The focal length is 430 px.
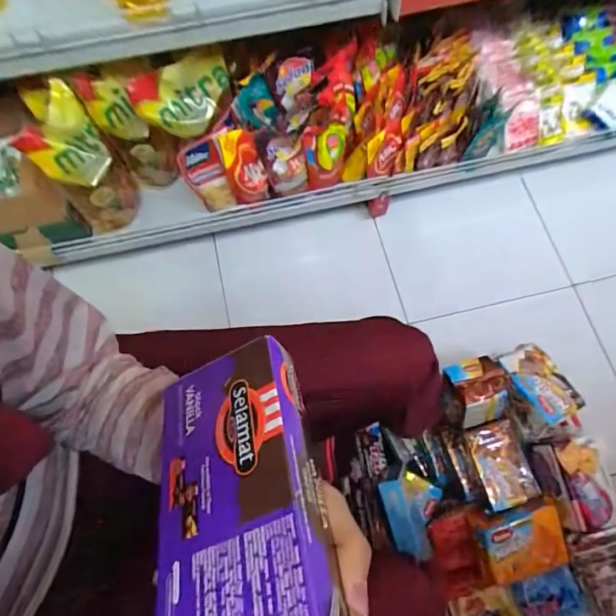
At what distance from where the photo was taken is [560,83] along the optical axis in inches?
36.71

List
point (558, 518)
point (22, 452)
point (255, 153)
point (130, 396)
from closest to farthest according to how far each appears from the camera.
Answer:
point (22, 452)
point (130, 396)
point (558, 518)
point (255, 153)

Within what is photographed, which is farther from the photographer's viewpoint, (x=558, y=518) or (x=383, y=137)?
(x=383, y=137)

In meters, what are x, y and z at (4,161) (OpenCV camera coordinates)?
(-0.611, -0.295, 0.867)

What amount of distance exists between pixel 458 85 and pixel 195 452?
96.8cm

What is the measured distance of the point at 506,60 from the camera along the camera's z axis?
95.0 cm

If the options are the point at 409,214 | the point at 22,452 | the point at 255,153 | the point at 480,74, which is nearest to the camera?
the point at 22,452

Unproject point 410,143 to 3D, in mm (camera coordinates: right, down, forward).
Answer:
(203, -327, 855)

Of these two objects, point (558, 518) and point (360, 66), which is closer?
point (558, 518)

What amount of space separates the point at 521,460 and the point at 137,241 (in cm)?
83.5

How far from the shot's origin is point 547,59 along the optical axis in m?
0.930

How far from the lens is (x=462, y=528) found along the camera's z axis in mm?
639

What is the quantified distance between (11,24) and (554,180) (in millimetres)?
1167

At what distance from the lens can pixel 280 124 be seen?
2.819 ft

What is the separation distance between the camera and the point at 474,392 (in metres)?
0.651

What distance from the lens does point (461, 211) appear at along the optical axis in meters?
1.049

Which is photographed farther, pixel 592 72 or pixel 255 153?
pixel 592 72

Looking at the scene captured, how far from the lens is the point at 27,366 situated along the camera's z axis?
0.294 meters

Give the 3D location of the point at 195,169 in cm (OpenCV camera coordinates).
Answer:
(-21.1, -26.1, 81.2)

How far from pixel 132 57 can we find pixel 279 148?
0.914ft

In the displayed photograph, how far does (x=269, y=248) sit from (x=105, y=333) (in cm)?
72.2

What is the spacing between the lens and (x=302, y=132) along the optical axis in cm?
78.6

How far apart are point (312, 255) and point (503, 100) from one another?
1.761 ft
